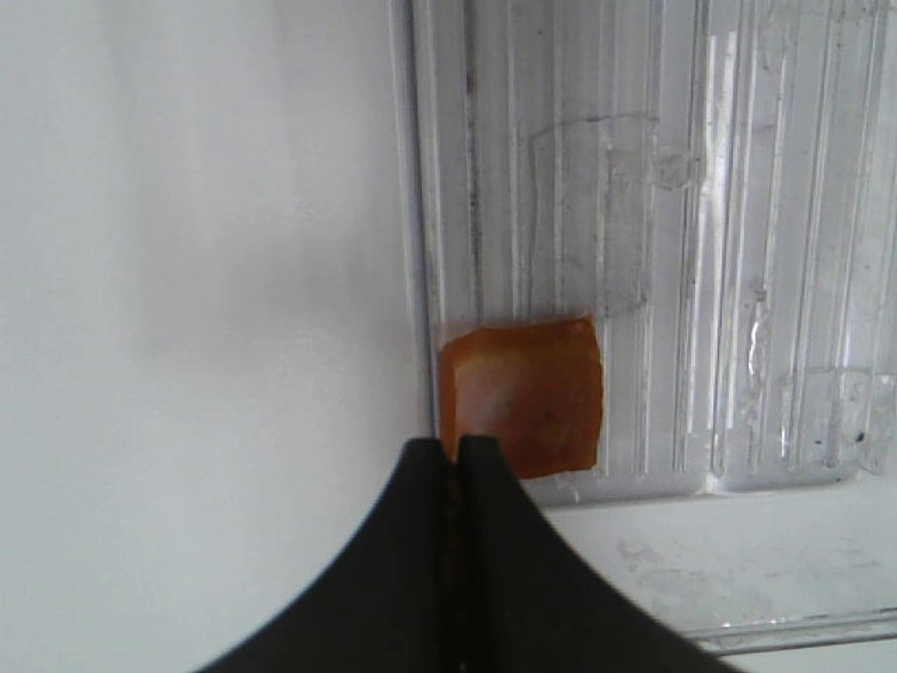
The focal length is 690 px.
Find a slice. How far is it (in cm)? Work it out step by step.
Location: (522, 386)
Edge pixels: (440, 403), (601, 395)
Size in pixels = sqrt((601 - 440)^2 + (403 - 395)^2) = 161 px
Physical size: about 4.2 cm
Distance from the camera = focal length * physical size / size in pixels = 690 * 4.2 / 161 = 18.0 cm
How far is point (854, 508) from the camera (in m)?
0.204
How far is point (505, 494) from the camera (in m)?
0.095
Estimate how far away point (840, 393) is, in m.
0.193
